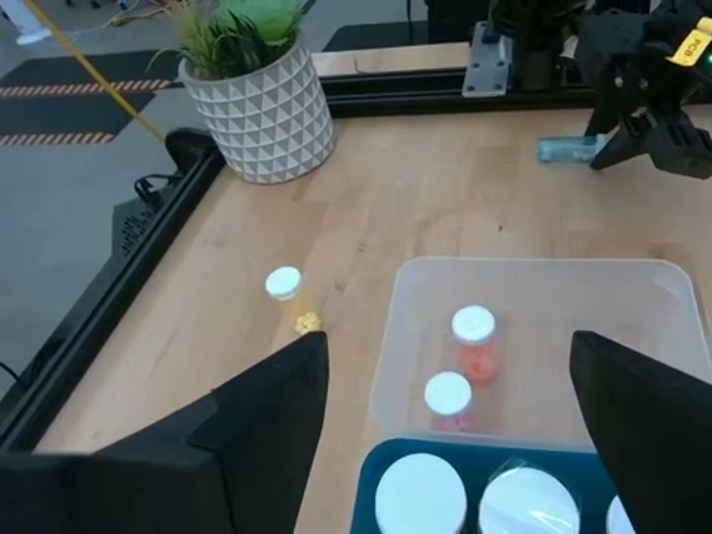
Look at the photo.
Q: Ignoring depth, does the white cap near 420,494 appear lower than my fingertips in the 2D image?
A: yes
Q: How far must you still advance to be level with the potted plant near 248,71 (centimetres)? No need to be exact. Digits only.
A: 39
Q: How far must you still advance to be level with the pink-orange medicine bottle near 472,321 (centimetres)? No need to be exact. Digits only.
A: 17
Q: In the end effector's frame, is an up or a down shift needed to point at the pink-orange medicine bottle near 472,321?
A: down
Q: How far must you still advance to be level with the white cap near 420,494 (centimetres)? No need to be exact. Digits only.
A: 9
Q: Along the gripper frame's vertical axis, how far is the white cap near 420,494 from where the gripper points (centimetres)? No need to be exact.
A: down: 13
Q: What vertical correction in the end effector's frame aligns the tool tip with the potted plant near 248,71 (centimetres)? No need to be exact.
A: up: 8
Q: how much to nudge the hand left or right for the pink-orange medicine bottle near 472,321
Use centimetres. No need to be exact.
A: right: 3
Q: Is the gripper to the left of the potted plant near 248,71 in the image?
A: no
